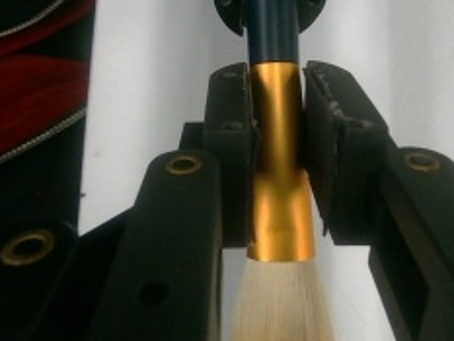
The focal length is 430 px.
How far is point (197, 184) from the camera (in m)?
0.07
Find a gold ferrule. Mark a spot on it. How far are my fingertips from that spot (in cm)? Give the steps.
Where the fingertips would meet: pixel (280, 137), depth: about 11.2 cm
Gold ferrule: pixel (283, 223), depth: about 8.7 cm
Ahead = object depth - fingertip depth = 8.7 - 11.2 = -2.5 cm
Right of the fingertips: about -0.1 cm
Down from the fingertips: about 1.6 cm
Straight-line distance = sqrt(ahead^2 + right^2 + down^2) = sqrt((-2.5)^2 + (-0.1)^2 + 1.6^2) = 3.0 cm
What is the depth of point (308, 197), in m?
0.09
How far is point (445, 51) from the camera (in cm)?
17.1
